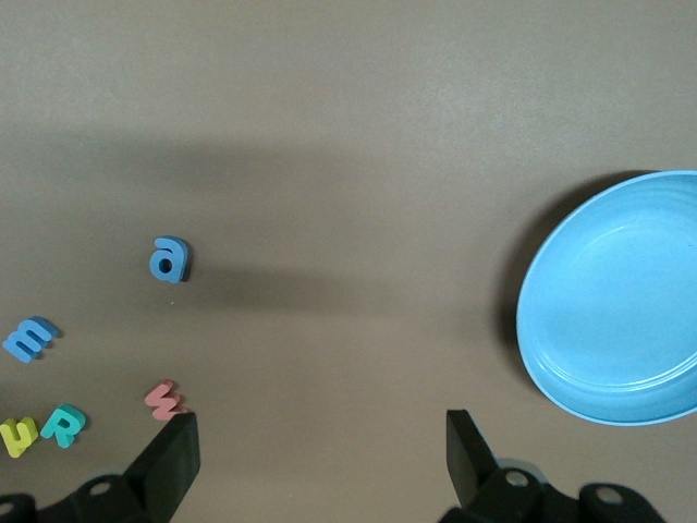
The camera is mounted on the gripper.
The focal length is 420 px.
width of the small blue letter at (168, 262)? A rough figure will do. 1in.
